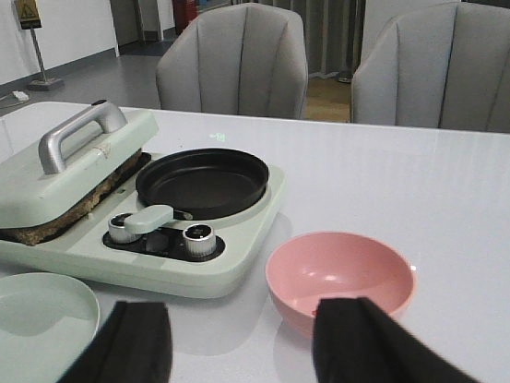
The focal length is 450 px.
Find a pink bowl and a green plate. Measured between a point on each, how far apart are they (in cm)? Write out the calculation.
Pink bowl: pixel (314, 267), depth ≈ 46.4 cm
Green plate: pixel (13, 331), depth ≈ 44.7 cm
Offset across the image ≈ 30.5 cm
Depth offset = 46.4 − 44.7 = 1.7 cm
Distance = √(offset across the image² + depth offset²) = √(30.5² + 1.7²) = 30.5 cm
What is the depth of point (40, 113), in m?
1.074
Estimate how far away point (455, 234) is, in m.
0.554
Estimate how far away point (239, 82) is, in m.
1.425
